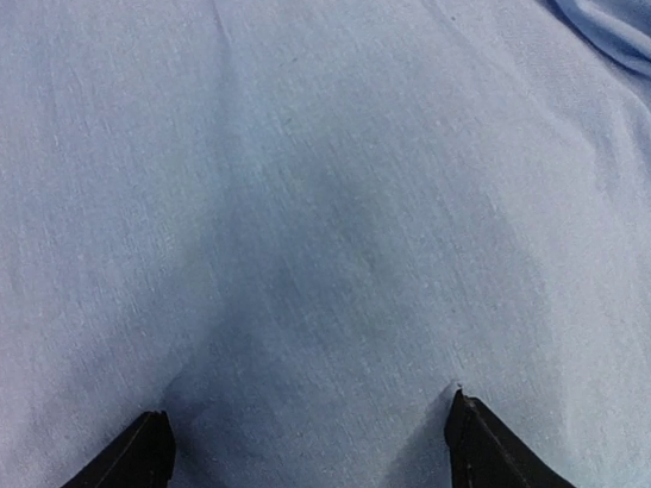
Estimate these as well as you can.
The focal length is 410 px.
what depth is pixel [49, 396] at
Report lengths in inches. Leave out the unit.
=> 3.5
Checking: how far is pixel [61, 223] from my camera right now (inches)? Leave out the unit.
=> 3.8
Are the camera and pixel [477, 249] separated by more than 8 in? True or false?
=> false
